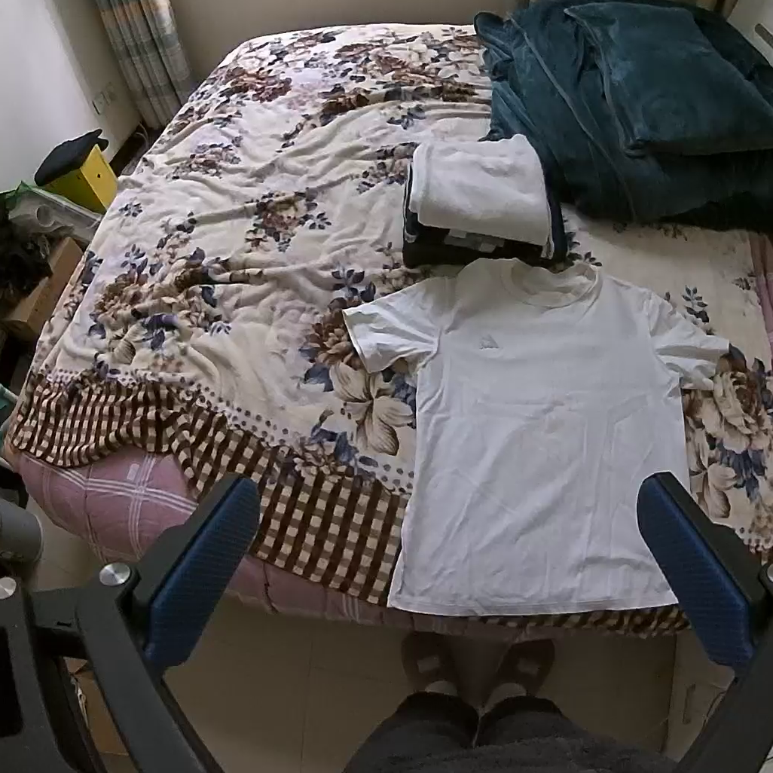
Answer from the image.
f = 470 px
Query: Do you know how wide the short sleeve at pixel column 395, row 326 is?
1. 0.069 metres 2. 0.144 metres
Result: 2
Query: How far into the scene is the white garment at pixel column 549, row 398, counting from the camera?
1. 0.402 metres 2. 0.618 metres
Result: 2
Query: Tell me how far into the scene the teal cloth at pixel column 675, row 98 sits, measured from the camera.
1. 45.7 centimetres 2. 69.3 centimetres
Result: 2
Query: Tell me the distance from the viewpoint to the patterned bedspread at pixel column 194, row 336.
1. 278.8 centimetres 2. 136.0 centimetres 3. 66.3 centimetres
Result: 3
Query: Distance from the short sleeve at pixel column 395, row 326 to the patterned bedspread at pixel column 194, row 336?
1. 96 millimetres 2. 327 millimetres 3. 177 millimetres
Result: 2
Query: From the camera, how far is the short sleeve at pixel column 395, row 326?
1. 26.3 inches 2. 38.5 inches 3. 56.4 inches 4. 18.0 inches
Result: 1
